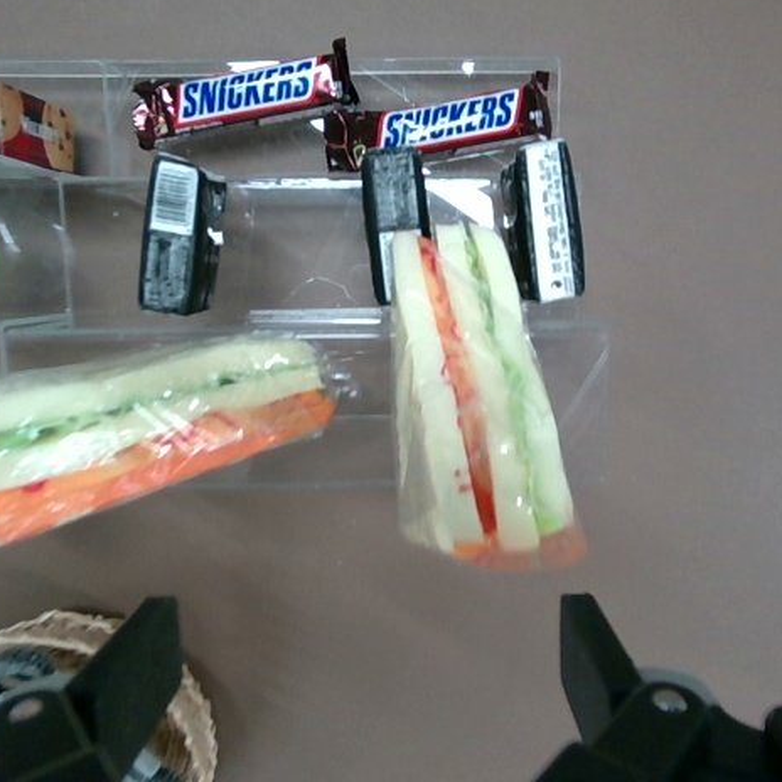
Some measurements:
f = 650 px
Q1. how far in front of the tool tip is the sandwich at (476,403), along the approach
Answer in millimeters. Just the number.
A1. 85

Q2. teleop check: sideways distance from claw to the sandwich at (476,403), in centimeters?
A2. right: 3.1

